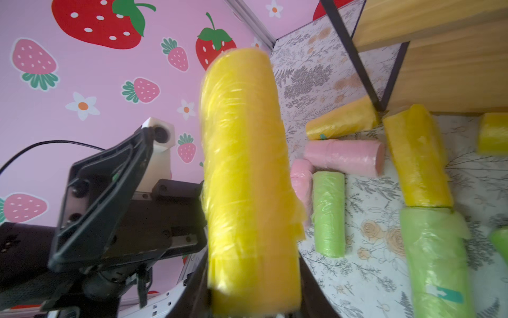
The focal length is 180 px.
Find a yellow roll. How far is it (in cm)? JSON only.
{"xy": [340, 121], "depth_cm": 35.5}
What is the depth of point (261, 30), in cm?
71.3
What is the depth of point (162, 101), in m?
0.554
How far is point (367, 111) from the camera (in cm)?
32.5
